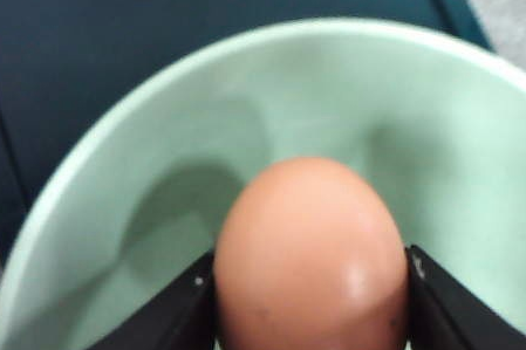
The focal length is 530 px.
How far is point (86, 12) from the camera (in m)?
0.168
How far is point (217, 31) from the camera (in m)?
0.174
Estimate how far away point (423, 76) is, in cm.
13.0
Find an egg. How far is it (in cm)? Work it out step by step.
Pixel: (311, 258)
Endpoints: (216, 288), (407, 288)
Apparent size = 407 − 216 = 191 px
Real size ≈ 3.8 cm
Distance from the camera = focal length × real size / apparent size = 530 × 3.8 / 191 = 10.5 cm
